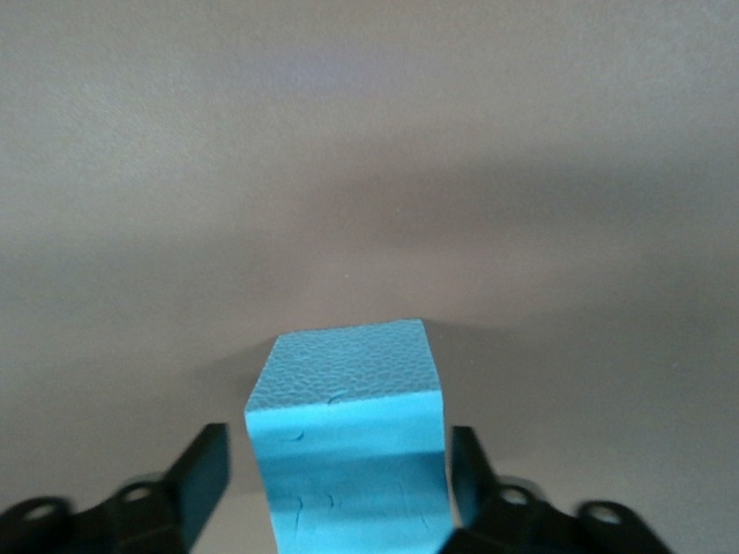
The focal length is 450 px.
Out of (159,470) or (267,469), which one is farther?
(159,470)

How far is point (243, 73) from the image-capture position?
6.13 inches

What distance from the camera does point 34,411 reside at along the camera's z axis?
0.19 metres

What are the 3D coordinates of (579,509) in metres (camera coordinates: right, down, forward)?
(0.048, 0.054, 0.103)

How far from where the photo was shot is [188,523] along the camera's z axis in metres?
0.12

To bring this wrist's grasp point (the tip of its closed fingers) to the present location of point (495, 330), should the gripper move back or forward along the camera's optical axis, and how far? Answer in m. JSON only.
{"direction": "forward", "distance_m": 0.020}

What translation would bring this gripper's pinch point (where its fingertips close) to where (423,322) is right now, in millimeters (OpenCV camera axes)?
(31, -42, 18)

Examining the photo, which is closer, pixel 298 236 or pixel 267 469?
pixel 267 469

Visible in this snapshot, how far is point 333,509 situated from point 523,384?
0.10 meters

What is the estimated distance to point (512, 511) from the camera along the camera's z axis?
0.335ft

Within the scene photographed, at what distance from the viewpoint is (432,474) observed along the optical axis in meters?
0.13

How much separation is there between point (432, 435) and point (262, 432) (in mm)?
49

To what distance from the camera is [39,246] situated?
0.564 feet

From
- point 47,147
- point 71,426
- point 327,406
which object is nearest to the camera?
point 327,406

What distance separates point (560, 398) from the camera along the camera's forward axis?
0.19 m

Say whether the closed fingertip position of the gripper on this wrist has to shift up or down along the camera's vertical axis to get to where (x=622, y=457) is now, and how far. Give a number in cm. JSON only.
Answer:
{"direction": "down", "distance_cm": 2.2}

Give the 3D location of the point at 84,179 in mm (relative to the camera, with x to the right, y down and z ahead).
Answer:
(-107, -37, 165)

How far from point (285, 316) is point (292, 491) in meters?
0.07

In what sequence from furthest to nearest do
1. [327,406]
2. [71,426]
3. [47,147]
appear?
[71,426] > [47,147] > [327,406]

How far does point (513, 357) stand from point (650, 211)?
0.08 meters

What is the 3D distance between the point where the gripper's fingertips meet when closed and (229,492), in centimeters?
7.9

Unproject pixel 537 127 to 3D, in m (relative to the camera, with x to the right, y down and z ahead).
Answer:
(0.060, -0.055, 0.162)

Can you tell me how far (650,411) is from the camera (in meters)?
0.20

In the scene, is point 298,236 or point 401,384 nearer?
point 401,384

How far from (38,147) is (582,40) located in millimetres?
198

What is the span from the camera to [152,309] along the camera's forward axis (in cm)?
18.0

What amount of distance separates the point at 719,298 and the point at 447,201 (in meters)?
0.12
